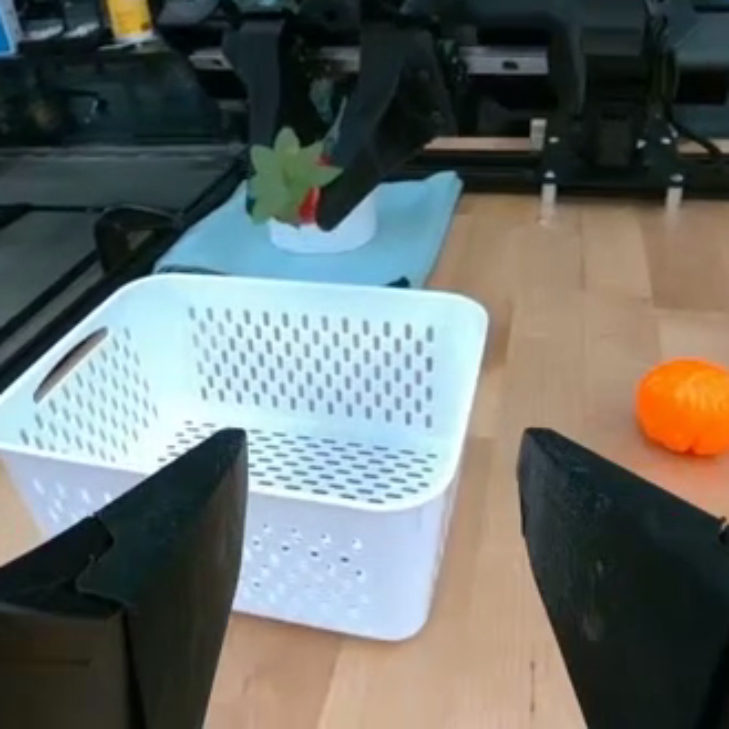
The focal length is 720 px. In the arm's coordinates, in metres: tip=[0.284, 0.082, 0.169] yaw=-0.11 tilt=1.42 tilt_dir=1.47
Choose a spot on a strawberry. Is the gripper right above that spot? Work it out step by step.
Strawberry: pixel (291, 178)
Spot straight below the gripper: below the image
Error right in the image ~ -0.025 m
Error up in the image ~ 0.189 m
Image right, in the arm's axes = (cos(yaw), sin(yaw)) = (cos(-0.11), sin(-0.11)) = (0.994, -0.110)
Image up, in the arm's axes = (-sin(yaw), cos(yaw)) = (0.110, 0.994)
Move = error right * image right + error up * image up = -0.025 * (0.994, -0.110) + 0.189 * (0.110, 0.994) = (-0.004, 0.191) m
Target = tip + move = (0.284, 0.082) + (-0.004, 0.191) = (0.280, 0.273) m
Distance to move = sqrt((-0.004)**2 + 0.191**2) = 0.191 m
Lined up (within 0.02 m)? 0.191 >= 0.02, so no
